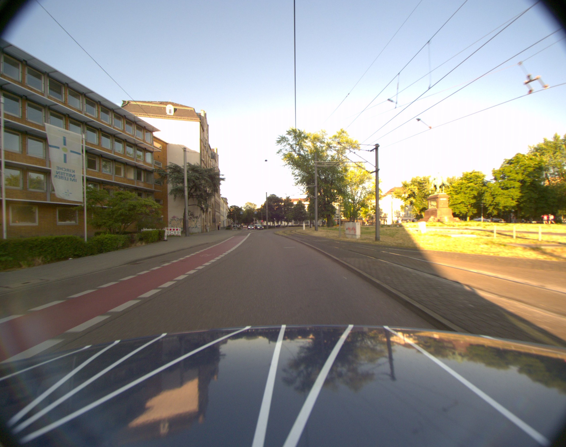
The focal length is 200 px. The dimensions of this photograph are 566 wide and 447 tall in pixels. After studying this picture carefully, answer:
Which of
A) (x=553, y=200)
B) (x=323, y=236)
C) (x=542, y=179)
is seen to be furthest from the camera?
(x=542, y=179)

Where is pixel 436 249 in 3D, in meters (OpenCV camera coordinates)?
(8.13, 1.27, 10.59)

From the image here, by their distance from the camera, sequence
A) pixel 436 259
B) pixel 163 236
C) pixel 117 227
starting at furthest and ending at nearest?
pixel 163 236, pixel 117 227, pixel 436 259

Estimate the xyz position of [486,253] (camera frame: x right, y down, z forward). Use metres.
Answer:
(9.41, 1.28, 9.22)

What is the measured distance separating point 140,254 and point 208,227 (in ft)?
103

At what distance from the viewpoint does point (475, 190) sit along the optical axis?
51776 mm

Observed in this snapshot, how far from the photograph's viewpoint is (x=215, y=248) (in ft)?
48.9

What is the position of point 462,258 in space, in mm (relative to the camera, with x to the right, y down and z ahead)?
(7715, 1395, 8584)

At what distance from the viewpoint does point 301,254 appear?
34.6ft

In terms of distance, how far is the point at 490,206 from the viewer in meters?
44.4

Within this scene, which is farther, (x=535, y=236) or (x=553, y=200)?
(x=553, y=200)

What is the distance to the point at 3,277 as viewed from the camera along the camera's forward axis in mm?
6875

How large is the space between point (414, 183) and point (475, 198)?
25145 millimetres

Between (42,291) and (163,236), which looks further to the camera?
(163,236)

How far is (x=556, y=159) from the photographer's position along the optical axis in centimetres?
3966

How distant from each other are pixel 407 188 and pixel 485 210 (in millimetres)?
25649

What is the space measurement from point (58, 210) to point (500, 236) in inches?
1557

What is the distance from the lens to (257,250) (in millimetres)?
12532

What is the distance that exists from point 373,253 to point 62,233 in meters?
28.5

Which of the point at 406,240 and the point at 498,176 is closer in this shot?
the point at 406,240

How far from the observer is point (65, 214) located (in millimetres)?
22338

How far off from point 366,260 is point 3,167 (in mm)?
16068

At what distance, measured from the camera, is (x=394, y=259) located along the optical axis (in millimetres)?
8675
